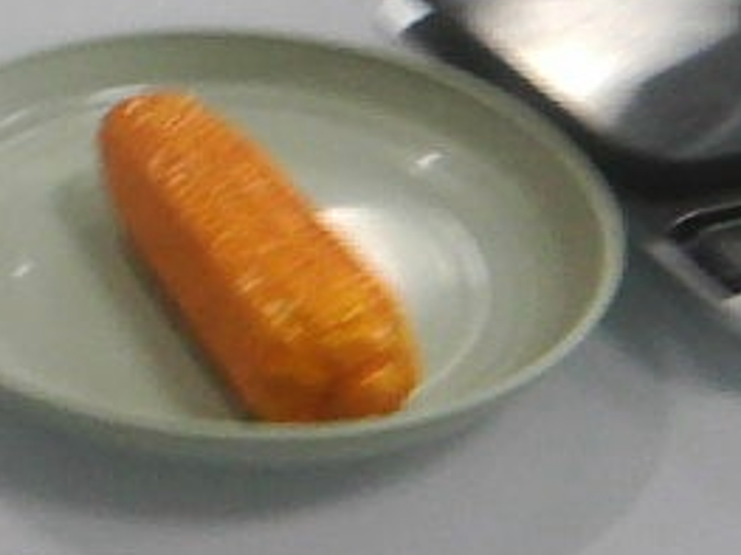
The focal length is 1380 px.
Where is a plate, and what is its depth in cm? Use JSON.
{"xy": [440, 173], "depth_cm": 41.5}
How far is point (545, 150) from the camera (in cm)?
39.2
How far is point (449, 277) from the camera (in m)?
0.38
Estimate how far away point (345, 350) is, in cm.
30.2
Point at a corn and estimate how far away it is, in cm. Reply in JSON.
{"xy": [297, 325], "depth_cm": 30.3}
